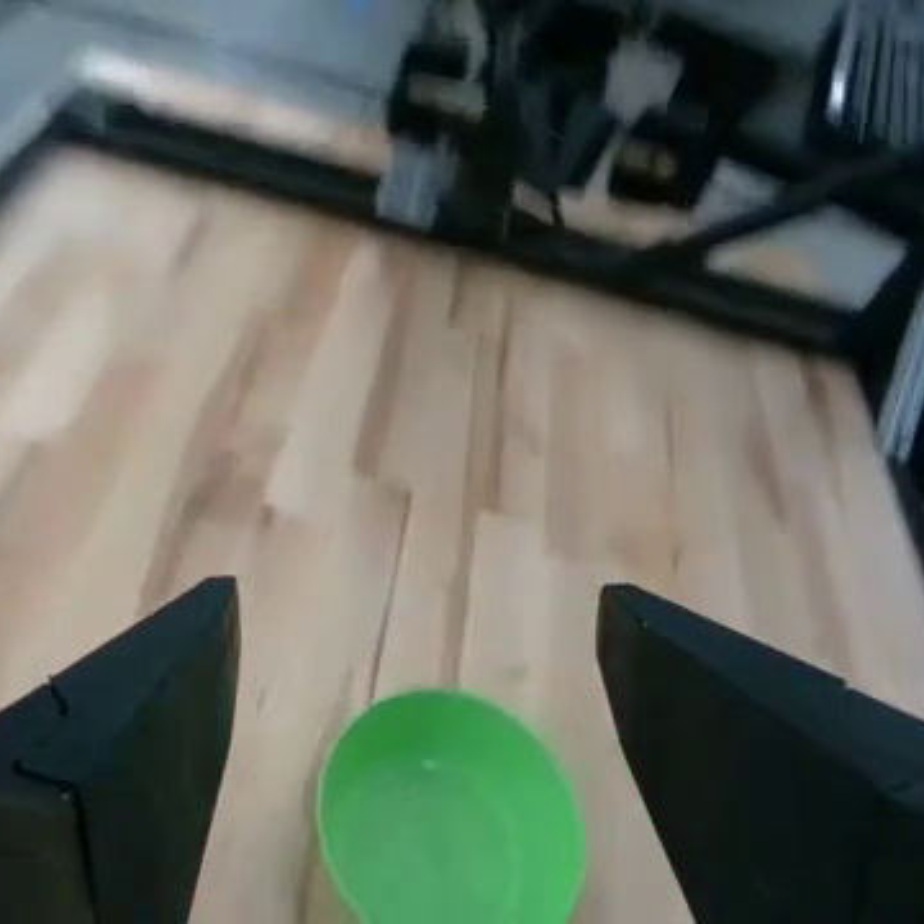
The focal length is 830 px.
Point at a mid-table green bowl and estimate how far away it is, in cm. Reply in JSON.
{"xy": [453, 809], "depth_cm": 42.3}
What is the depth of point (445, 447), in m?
0.631
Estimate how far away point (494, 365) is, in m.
0.704
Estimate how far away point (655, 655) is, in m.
0.090
